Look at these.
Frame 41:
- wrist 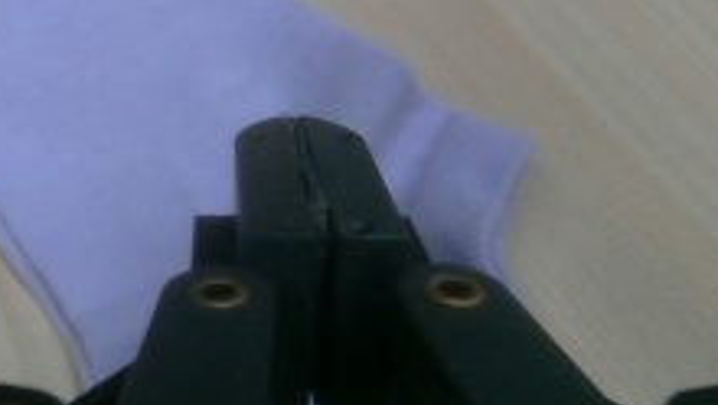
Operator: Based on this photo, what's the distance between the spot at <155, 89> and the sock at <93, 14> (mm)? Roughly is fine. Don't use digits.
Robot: Twenty-six millimetres.
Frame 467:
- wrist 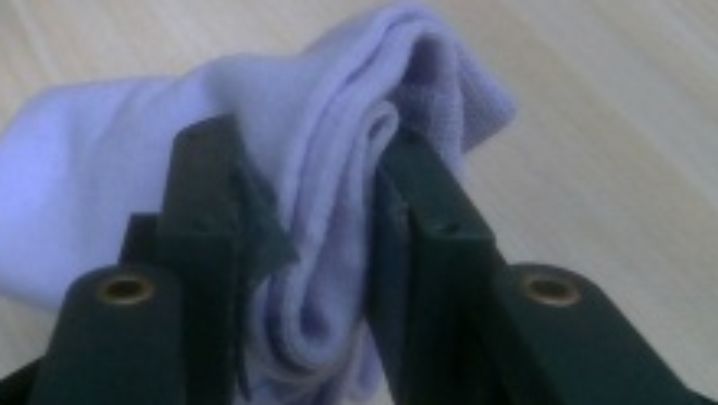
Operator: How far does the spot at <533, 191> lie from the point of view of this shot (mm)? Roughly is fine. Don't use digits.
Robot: One hundred eighty-two millimetres.
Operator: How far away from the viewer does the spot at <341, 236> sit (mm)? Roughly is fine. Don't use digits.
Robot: Eighty-eight millimetres.
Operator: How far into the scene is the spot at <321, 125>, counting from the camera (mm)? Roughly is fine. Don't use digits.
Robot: Eighty-seven millimetres.
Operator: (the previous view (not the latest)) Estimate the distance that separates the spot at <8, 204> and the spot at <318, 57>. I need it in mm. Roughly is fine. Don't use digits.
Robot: Seventy-five millimetres.
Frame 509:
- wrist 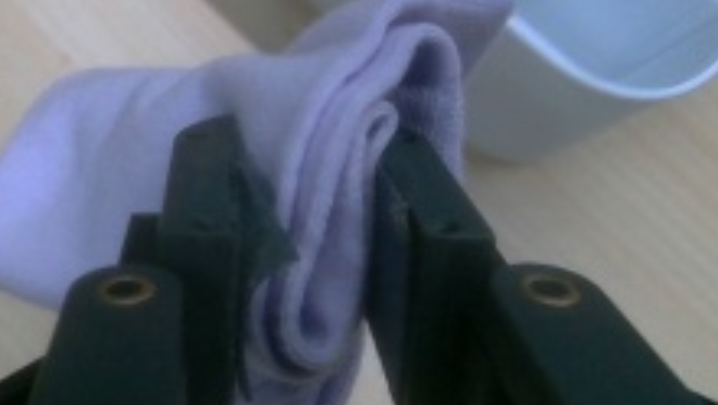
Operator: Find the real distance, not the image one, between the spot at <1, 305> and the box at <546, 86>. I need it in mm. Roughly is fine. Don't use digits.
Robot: One hundred eighty millimetres.
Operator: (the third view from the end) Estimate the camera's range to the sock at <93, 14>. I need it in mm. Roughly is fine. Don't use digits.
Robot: One hundred fifty-eight millimetres.
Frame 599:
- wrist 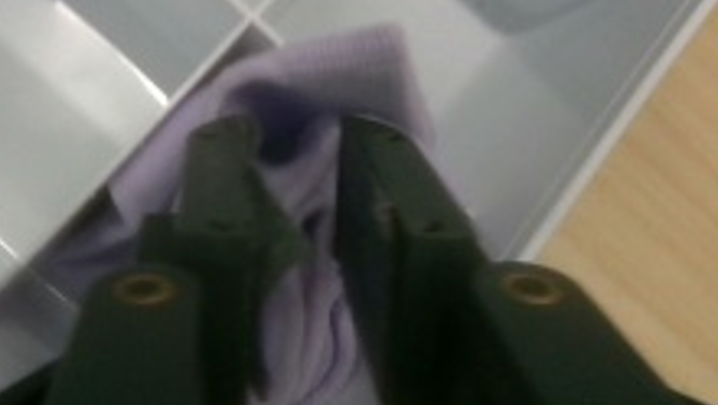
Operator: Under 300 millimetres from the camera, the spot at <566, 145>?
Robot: Yes.
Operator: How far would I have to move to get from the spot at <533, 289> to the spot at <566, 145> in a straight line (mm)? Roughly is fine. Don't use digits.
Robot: Seventy-four millimetres.
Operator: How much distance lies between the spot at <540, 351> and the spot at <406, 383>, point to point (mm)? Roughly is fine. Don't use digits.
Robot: Twenty millimetres.
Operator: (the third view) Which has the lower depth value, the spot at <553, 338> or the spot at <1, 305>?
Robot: The spot at <553, 338>.
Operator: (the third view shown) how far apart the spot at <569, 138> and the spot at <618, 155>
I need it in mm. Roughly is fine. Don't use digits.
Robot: Sixty-six millimetres.
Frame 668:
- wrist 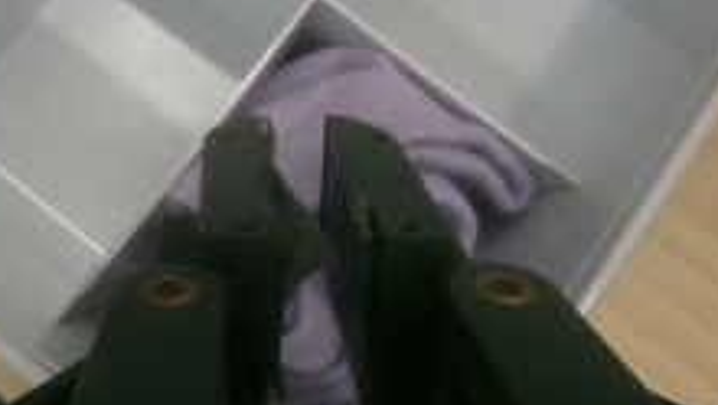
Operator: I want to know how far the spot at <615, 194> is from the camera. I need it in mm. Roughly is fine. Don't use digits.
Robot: One hundred twenty-four millimetres.
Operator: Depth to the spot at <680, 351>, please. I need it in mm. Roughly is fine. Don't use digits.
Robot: Two hundred one millimetres.
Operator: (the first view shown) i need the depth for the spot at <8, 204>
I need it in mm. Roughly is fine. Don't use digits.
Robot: One hundred thirty-six millimetres.
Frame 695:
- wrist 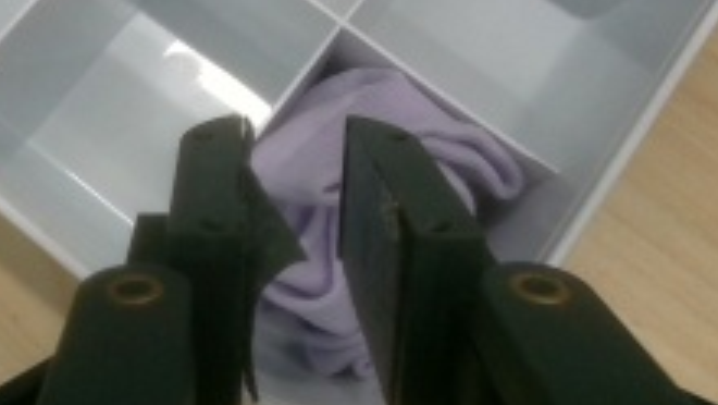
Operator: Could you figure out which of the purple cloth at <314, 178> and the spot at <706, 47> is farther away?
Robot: The spot at <706, 47>.
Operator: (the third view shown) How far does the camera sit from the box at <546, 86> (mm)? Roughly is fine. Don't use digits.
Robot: Two hundred seven millimetres.
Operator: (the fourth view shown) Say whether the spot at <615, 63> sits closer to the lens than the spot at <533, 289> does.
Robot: No.
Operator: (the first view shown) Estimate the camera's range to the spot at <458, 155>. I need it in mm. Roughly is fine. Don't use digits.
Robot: One hundred fifty-eight millimetres.
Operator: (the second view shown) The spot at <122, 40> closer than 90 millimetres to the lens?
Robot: No.
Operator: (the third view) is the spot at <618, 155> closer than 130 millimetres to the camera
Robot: No.
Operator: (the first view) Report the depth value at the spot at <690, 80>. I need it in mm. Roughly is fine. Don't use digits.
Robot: One hundred seventy-eight millimetres.
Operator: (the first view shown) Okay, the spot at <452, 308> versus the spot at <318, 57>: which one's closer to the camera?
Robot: The spot at <452, 308>.
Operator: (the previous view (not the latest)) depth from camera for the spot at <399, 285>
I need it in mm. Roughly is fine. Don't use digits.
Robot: Eighty-three millimetres.
